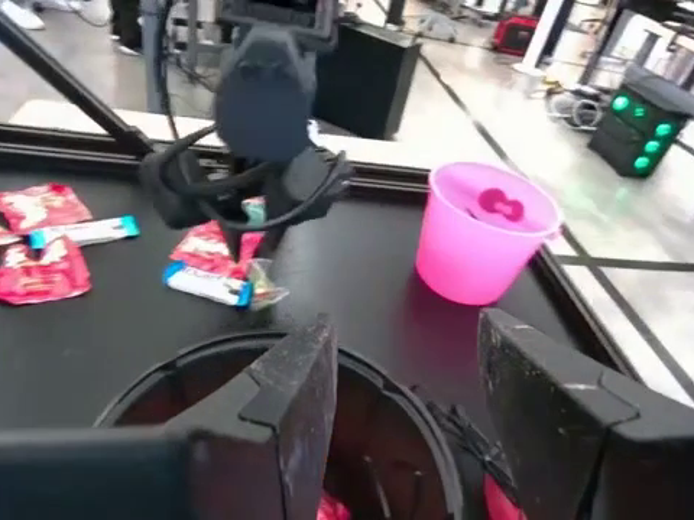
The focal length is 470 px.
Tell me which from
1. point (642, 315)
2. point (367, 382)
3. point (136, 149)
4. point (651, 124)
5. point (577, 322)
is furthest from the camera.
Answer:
point (651, 124)

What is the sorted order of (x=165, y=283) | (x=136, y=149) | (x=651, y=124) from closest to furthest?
(x=165, y=283) → (x=136, y=149) → (x=651, y=124)

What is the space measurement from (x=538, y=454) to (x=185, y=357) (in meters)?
0.217

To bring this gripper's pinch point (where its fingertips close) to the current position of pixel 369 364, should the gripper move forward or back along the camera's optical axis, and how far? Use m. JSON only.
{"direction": "forward", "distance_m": 0.165}

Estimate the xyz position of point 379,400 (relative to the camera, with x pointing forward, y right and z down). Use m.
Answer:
(0.272, 0.019, 0.081)

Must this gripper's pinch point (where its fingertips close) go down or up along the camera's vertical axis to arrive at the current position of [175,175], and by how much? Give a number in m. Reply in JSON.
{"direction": "up", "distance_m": 0.083}

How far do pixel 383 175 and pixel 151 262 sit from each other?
14.39 inches

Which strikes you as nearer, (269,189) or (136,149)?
(269,189)

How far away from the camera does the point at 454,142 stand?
2948 millimetres

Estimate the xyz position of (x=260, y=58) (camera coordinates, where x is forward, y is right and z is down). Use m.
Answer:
(0.271, -0.049, -0.116)

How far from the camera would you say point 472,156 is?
2820 mm

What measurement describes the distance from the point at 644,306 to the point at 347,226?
1893 mm

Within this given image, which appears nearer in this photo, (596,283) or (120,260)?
(120,260)

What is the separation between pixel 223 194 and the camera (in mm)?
373

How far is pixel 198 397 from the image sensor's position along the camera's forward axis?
0.894ft

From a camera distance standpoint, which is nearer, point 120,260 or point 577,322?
point 120,260

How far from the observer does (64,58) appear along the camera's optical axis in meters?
2.705

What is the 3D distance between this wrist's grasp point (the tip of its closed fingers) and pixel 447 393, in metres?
0.351

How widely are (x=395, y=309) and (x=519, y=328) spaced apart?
0.417m

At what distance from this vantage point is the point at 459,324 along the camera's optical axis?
20.02 inches

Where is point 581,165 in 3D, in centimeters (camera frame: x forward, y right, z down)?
(304.3, 155.2, -62.5)

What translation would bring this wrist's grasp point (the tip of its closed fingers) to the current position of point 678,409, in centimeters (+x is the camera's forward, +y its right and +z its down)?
(-4.8, 3.1, 0.2)

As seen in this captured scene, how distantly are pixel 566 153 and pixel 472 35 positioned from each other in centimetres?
254.9

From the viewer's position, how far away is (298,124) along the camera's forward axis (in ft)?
0.968

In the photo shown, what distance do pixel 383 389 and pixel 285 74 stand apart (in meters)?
0.193

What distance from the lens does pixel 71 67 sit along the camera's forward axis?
2623 millimetres

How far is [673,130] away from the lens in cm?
285.4
